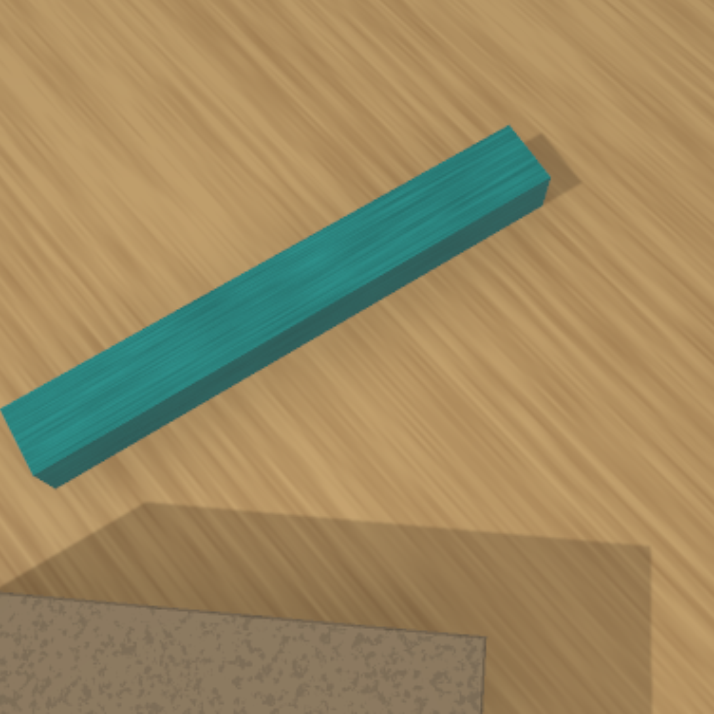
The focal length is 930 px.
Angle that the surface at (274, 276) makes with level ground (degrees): 0 deg
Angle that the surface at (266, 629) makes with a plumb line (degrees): 89 deg
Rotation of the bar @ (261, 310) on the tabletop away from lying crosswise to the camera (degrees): 32 deg
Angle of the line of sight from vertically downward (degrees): 20 deg
